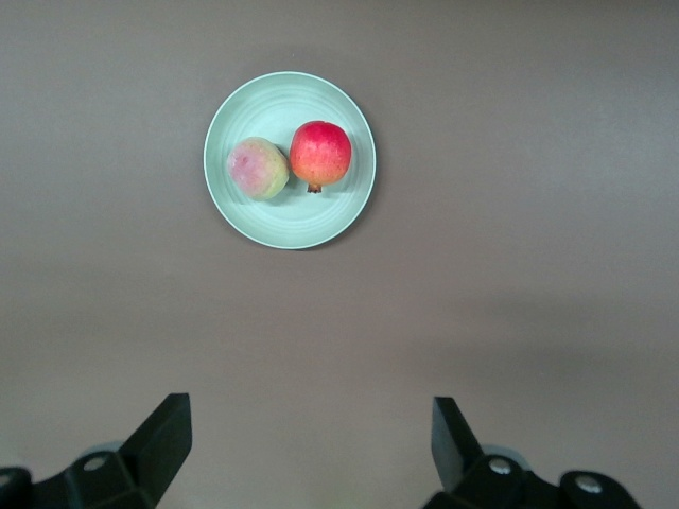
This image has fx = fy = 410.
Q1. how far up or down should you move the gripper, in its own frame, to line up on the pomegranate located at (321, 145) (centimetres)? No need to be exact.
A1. 15 cm up.

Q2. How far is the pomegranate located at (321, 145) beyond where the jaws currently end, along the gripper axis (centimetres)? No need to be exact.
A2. Around 33 cm.

